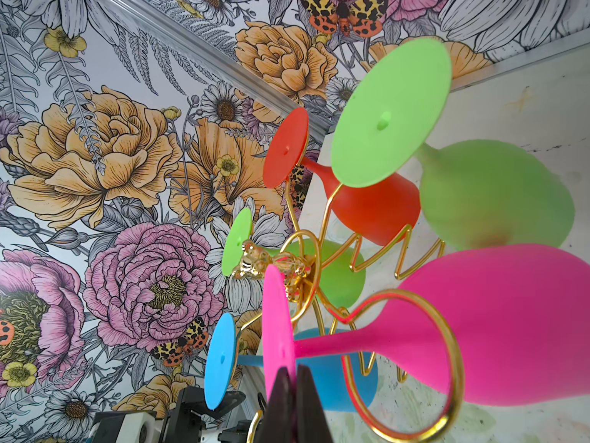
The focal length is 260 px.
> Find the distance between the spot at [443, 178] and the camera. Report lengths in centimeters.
Roughly 16.7 cm
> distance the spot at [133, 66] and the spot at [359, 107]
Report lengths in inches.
Roughly 27.5 in
